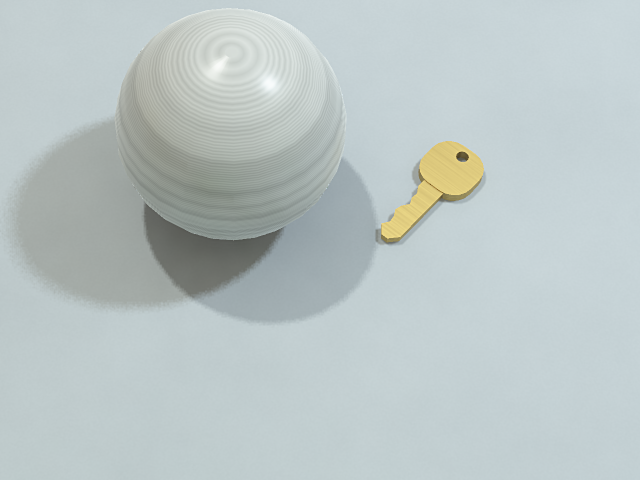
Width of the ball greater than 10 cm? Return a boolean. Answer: False
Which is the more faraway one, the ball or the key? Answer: For the ball versus the key, the deeper object is the key.
